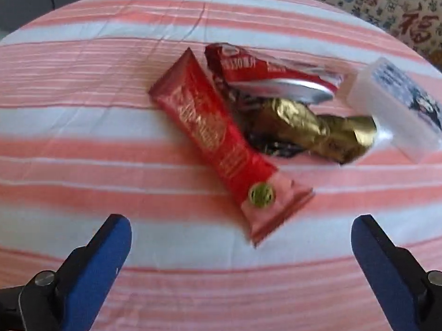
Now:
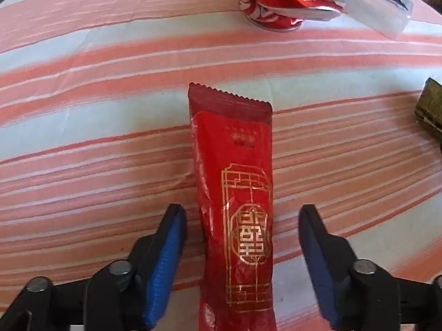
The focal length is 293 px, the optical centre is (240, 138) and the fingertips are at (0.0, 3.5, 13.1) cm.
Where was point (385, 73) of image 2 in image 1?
[392, 217]
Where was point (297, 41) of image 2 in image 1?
[293, 168]
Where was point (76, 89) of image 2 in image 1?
[35, 187]
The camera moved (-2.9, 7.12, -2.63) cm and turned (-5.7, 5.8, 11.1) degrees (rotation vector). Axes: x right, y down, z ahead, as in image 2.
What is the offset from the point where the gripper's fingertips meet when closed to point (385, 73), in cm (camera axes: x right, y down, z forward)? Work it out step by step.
Match in image 1: (392, 217)
Lens distortion: too large to triangulate
Depth by eye ~ 21.6 cm
Right of the camera ~ 12.0 cm
Down from the camera ~ -5.4 cm
Offset = (right, down, depth) - fingertips = (12.0, -5.4, 21.6) - (0.0, 3.5, 13.1) = (12.0, -8.9, 8.5) cm
Would closing now pinch that exact spot? no
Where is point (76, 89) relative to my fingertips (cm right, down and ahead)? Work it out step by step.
Match in image 1: (35, 187)
Lens distortion: too large to triangulate
Depth by eye ~ 16.1 cm
Right of the camera ~ -10.3 cm
Down from the camera ~ -3.1 cm
Offset = (right, down, depth) - fingertips = (-10.3, -3.1, 16.1) - (0.0, 3.5, 13.1) = (-10.3, -6.6, 3.0) cm
Would closing now pinch that exact spot? no
